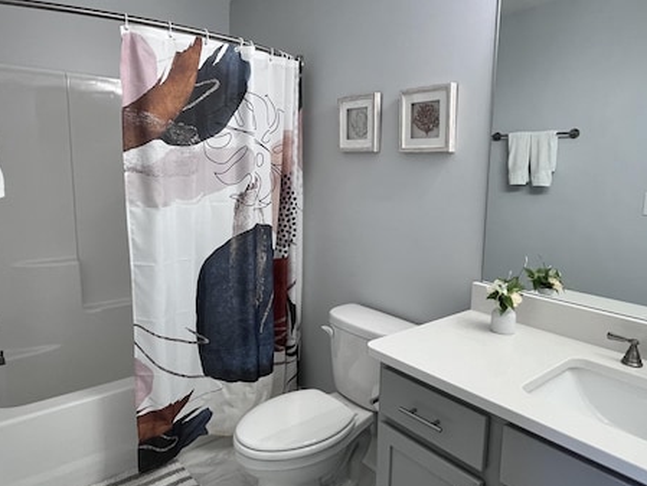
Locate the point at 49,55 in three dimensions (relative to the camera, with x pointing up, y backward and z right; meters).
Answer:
(0.94, -2.30, -1.37)

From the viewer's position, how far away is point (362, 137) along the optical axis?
2.00m

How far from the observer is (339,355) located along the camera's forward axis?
1.95 meters

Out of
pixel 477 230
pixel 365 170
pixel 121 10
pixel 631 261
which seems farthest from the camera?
pixel 121 10

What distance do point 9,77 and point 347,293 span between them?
1.96m

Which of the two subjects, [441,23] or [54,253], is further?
[54,253]

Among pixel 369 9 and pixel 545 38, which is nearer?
pixel 545 38

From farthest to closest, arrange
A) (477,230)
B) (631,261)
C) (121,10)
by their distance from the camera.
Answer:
(121,10) → (477,230) → (631,261)

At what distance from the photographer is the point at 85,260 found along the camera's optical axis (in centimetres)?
262

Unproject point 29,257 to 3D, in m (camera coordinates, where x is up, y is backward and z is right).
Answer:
(-0.07, -2.45, -1.54)

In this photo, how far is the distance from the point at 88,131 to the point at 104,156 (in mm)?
151

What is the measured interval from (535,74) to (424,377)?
1.04 m

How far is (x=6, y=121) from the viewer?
232 centimetres

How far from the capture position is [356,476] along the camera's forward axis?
1999 mm

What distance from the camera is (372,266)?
205 centimetres

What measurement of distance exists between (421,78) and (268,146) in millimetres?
754

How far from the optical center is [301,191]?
234 cm

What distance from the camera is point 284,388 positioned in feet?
7.93

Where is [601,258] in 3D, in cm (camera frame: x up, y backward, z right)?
(-5, -138, 86)

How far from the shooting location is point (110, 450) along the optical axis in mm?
2021

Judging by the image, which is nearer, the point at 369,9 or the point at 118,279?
the point at 369,9

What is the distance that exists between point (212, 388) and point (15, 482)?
2.58 feet

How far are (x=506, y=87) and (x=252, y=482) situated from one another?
6.26 feet
